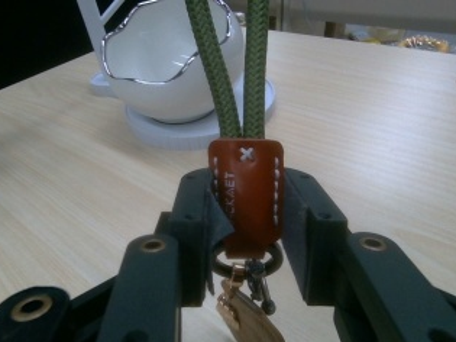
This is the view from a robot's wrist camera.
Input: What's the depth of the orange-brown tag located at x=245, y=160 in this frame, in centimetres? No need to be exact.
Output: Roughly 8 cm.
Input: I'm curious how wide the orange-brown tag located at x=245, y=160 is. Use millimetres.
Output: About 18 mm, judging by the image.
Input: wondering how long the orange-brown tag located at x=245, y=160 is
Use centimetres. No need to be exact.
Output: I'd put the orange-brown tag located at x=245, y=160 at 3 cm.
